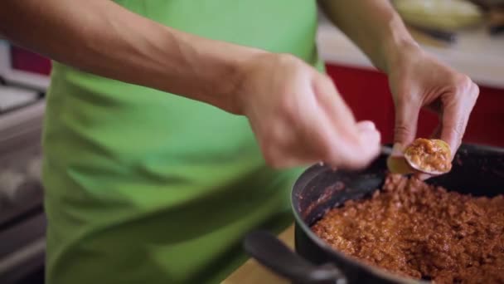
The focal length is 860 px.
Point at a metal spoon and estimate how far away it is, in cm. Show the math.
Location: (416, 164)
Edges: (388, 166), (450, 154)
Size in the image = √((450 - 388)² + (166 - 154)²) = 63 px
Real size ≈ 6.8 cm
Distance = focal length · real size / size in the image = 860 · 6.8 / 63 = 92.8 cm
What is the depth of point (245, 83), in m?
0.709
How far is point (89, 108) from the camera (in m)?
0.960
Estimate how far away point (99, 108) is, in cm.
95.5
